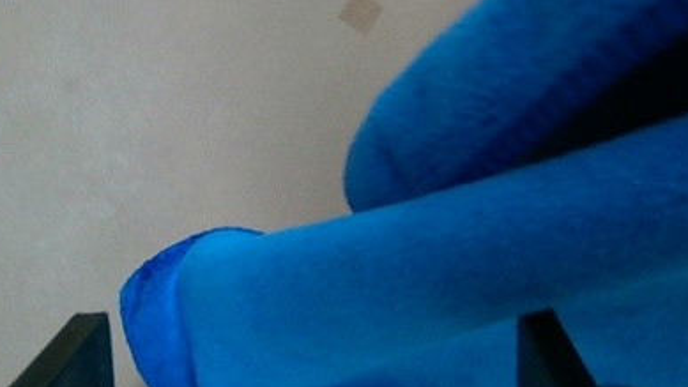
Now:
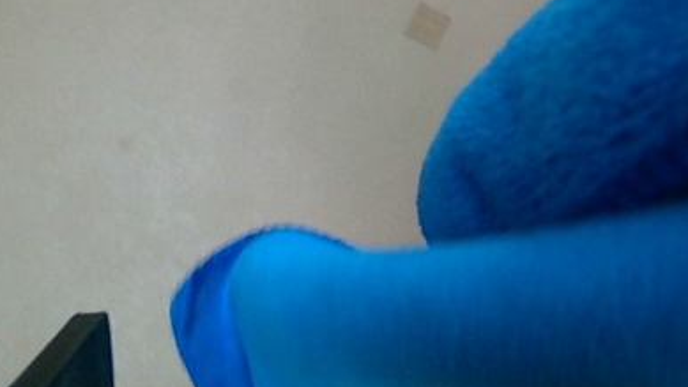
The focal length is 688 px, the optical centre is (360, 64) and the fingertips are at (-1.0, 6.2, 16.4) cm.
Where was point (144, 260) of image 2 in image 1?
[77, 192]
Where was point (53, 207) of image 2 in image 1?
out of view
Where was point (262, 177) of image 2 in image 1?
[195, 130]
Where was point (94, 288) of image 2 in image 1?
[28, 214]
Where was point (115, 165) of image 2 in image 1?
[59, 103]
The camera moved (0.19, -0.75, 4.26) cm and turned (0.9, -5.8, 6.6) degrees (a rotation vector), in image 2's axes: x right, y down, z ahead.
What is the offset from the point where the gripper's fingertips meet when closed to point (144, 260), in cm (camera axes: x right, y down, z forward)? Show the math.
In image 1: (77, 192)
Lens distortion: small
With the camera's turn undone = (77, 192) rotated by (-0.9, 5.8, -6.6) degrees = (171, 225)
Parallax in y = 225 - 260 = -35 px
Pixels from centre = 225 - 64 = 161 px
Depth = (focal length × move down - pixels from centre × move ahead) / parallax = (688 × (-0.75) - 161 × 4.26) / (-35) = (-516 - 685.86) / (-35) = -1201.86 / (-35) = 34.3 cm
Right of the camera ≈ -10.9 cm
Down from the camera ≈ 9.9 cm
Offset = (right, down, depth) - fingertips = (-10.9, 9.9, 34.3) - (-1.0, 6.2, 16.4) = (-9.9, 3.7, 17.9) cm
Between the fingers? no
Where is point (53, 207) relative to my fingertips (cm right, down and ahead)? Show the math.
In image 1: out of view, so can't triangulate
Depth by eye ≈ 35.4 cm
Right of the camera ≈ -15.9 cm
Down from the camera ≈ 7.5 cm
Offset = (right, down, depth) - fingertips = (-15.9, 7.5, 35.4) - (-1.0, 6.2, 16.4) = (-14.9, 1.3, 19.0) cm
Between the fingers? no
